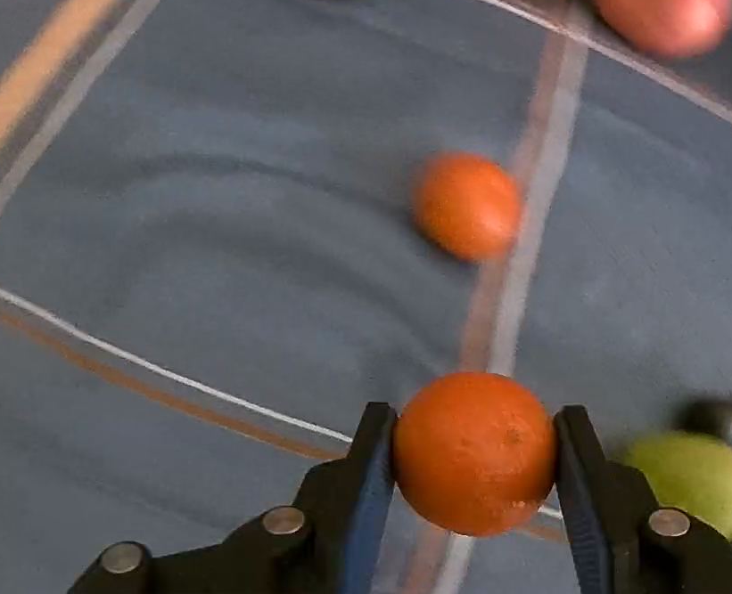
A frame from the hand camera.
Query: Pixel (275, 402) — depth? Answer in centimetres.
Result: 17.4cm.
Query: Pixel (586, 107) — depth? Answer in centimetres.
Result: 22.6cm.
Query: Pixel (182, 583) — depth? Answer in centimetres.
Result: 7.2cm.
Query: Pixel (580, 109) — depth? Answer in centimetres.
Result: 22.5cm.
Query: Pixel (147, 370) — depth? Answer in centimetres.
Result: 17.2cm.
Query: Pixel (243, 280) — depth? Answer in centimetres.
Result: 18.6cm.
